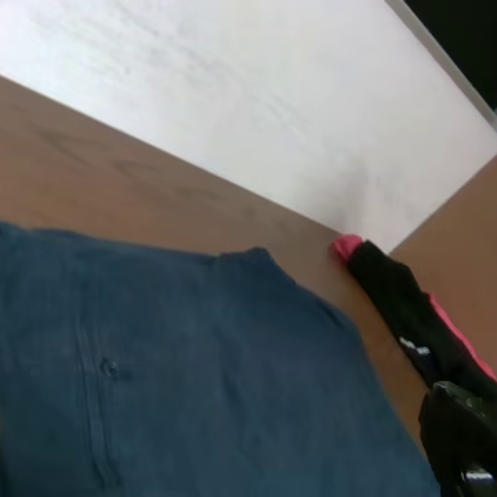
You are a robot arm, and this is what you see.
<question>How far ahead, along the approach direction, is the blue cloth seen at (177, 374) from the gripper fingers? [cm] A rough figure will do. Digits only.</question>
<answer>21</answer>
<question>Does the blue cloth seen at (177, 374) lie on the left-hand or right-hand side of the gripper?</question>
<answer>left</answer>
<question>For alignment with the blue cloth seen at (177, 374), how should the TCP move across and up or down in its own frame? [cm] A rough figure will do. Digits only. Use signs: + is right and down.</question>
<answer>[-3, 18]</answer>
